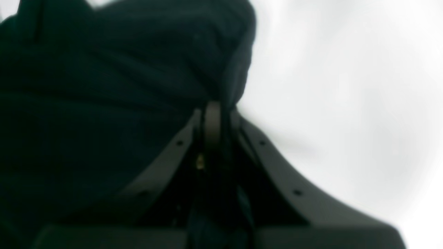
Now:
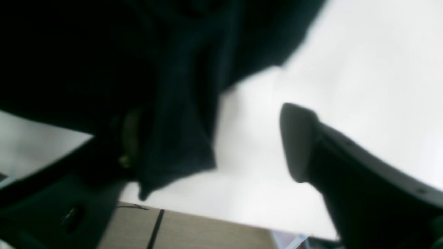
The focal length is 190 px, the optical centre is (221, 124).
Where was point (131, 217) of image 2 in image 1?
out of view
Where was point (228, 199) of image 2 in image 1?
out of view
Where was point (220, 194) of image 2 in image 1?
out of view
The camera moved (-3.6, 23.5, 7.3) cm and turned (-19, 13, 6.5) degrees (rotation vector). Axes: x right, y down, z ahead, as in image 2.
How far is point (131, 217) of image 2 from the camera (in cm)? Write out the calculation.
In image 1: out of view, so can't triangulate
Estimated depth ~ 108.0 cm
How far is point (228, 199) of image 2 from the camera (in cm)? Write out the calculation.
In image 1: out of view, so can't triangulate
Estimated depth ~ 19.6 cm
